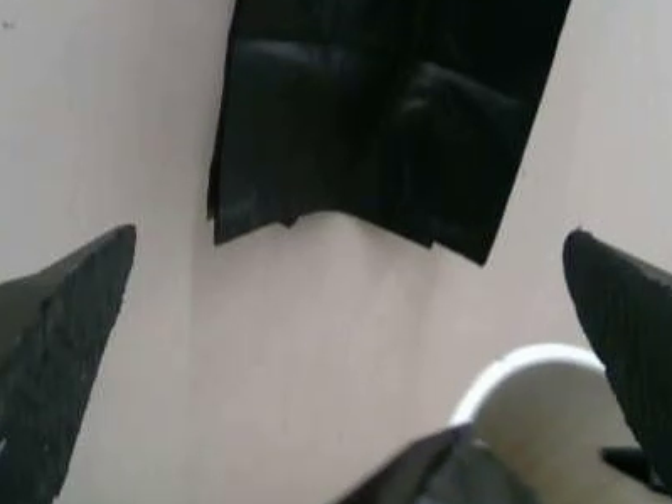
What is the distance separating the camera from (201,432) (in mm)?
564

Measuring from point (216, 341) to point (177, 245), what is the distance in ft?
0.30

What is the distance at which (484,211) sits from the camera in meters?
0.51

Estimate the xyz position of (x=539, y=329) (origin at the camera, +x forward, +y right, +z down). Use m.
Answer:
(0.716, 0.262, 0.075)

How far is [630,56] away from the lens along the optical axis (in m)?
0.60

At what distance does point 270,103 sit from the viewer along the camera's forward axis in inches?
15.86

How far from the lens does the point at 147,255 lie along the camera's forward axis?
47.0 cm

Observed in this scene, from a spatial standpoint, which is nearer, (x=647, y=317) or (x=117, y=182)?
(x=647, y=317)

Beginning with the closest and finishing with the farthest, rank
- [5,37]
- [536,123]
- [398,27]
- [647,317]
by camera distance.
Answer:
[647,317] → [5,37] → [398,27] → [536,123]

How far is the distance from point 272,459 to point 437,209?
0.931 feet

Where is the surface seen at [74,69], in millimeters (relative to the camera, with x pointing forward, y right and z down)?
(394, -195, -102)

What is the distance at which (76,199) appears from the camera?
429 mm

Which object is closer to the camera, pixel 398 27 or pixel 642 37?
pixel 398 27

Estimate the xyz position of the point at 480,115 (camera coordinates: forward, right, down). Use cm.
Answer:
(48.1, 12.6, -8.9)

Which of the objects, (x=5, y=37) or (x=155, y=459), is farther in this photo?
(x=155, y=459)

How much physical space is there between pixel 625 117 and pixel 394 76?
1.031 ft

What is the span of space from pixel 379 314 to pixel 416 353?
0.07 metres

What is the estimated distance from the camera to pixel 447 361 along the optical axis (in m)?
0.67

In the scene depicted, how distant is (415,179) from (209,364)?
0.24m

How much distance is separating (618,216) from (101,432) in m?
0.63

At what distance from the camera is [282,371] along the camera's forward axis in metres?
0.58

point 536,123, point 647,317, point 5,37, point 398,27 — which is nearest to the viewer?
point 647,317

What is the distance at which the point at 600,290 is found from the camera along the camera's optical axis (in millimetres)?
111
